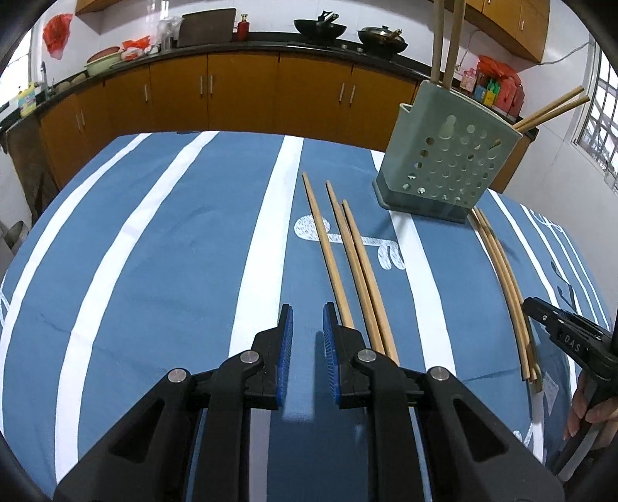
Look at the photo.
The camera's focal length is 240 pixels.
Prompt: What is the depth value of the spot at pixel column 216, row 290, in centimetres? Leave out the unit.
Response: 15.4

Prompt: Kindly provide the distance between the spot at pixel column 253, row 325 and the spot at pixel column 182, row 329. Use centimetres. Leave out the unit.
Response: 4.7

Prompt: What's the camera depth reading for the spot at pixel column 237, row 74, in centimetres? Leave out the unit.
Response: 94.5

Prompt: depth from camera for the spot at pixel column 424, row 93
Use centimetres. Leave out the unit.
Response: 15.0

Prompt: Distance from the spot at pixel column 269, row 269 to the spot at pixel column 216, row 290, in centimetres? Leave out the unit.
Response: 4.3

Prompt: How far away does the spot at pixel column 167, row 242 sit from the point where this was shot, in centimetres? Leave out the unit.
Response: 17.3

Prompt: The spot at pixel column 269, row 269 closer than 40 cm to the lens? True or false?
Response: True.

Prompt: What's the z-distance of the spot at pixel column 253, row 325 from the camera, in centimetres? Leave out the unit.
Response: 14.3

